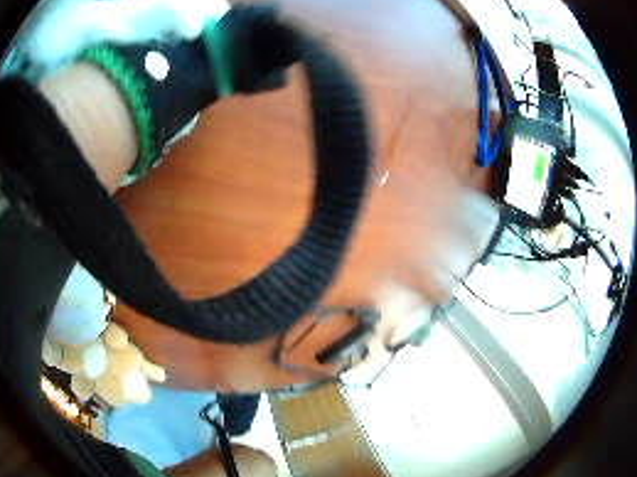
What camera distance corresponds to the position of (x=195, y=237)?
0.10 meters

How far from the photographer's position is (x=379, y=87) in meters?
0.09

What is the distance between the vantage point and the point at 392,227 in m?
0.17

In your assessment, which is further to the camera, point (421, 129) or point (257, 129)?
point (421, 129)

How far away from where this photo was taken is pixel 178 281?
107mm

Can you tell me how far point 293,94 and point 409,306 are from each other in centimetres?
38.2

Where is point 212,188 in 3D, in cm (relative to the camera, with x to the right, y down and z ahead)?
(-5.6, -2.6, 8.6)

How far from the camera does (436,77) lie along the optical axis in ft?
0.34

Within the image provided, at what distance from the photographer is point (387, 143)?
118 mm

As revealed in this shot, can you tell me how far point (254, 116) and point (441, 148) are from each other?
169 mm

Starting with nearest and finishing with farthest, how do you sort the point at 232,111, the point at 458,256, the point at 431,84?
the point at 232,111
the point at 431,84
the point at 458,256

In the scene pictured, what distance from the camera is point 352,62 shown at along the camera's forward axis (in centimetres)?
7.7

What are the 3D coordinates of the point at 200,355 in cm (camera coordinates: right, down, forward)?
(-12.0, 12.9, 15.6)

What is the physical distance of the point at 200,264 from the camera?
107 mm

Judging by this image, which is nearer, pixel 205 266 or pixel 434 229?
pixel 205 266

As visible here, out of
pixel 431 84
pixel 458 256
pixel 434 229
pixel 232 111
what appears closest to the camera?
pixel 232 111

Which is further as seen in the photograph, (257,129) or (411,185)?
(411,185)

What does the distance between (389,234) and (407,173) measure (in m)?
0.06

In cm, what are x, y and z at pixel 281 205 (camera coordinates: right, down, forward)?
(-2.2, -2.0, 11.0)

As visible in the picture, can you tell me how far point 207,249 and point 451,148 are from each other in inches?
9.25

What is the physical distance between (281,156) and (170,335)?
178 mm

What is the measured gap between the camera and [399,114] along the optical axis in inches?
4.29

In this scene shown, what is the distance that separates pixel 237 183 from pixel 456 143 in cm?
21.3
